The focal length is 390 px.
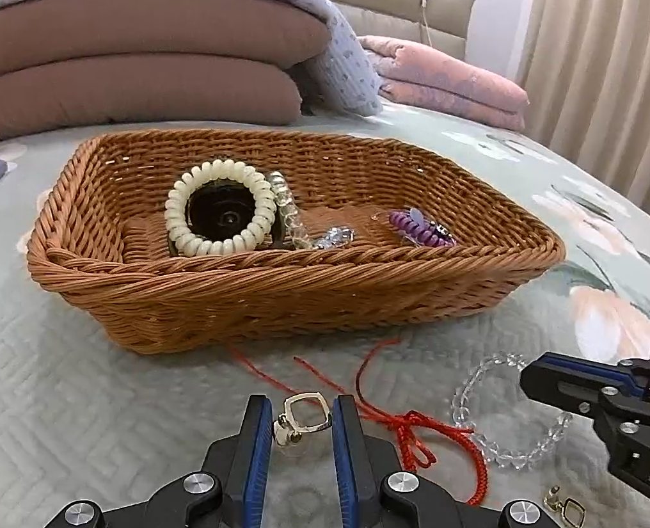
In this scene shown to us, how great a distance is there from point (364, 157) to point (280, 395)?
23.1 centimetres

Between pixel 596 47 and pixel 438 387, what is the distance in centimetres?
211.5

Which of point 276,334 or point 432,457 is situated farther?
point 276,334

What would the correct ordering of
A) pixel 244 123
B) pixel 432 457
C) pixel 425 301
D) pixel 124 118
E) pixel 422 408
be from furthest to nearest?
pixel 244 123 → pixel 124 118 → pixel 425 301 → pixel 422 408 → pixel 432 457

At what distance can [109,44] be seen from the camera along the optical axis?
443 mm

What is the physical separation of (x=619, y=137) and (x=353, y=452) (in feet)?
6.604

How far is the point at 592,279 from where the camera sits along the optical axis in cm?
34.8

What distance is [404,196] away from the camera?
34.7 cm

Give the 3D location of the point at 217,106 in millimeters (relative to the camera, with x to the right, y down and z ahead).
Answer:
(-159, -241, 550)

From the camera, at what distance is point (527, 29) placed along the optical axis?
71.90 inches

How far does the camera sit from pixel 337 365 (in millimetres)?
186

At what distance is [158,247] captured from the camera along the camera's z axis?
231 millimetres

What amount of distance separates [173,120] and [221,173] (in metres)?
0.428

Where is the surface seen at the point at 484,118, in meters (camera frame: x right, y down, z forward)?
(0.591, -0.550, 1.315)

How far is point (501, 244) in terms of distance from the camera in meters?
0.261

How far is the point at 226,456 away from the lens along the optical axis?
90mm

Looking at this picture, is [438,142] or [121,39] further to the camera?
[438,142]

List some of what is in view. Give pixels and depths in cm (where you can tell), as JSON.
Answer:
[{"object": "gold earring", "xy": [304, 416], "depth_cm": 14.0}, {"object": "wicker basket", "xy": [198, 309]}, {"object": "red cord bracelet", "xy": [435, 437]}, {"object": "purple spiral band", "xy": [422, 229]}, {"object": "cream spiral band", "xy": [221, 210]}, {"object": "clear bead bracelet", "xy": [505, 418]}]
